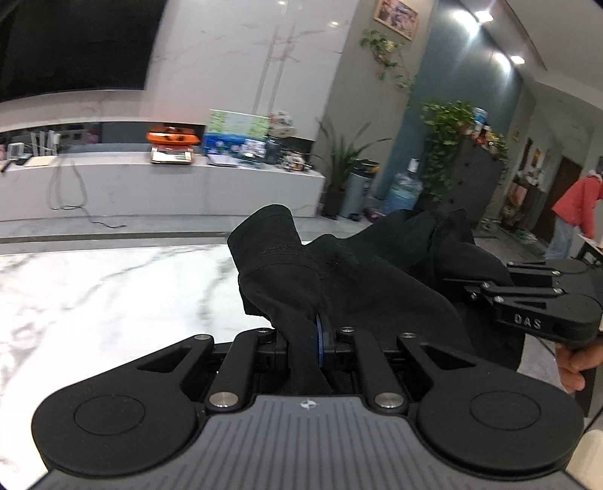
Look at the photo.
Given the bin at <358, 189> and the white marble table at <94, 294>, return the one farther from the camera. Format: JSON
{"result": "bin"}
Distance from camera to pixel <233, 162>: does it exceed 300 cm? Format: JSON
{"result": false}
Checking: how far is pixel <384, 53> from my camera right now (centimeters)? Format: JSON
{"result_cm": 160.2}
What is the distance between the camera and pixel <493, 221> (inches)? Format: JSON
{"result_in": 137.2}
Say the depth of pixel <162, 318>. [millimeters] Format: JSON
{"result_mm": 383}
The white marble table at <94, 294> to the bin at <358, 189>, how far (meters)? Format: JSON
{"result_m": 1.814}
